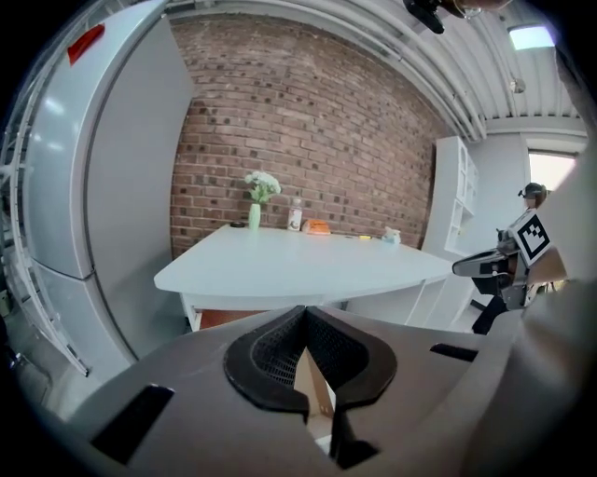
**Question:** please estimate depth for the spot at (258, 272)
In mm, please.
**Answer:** 279 millimeters

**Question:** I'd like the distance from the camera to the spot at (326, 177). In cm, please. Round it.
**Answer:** 84 centimeters

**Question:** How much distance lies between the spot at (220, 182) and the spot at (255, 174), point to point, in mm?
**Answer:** 224 millimeters

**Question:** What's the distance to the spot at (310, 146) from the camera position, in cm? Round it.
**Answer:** 76 centimeters

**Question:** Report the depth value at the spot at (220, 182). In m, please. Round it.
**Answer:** 0.67 meters

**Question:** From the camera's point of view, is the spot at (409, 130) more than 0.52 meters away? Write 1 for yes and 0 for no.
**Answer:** 1

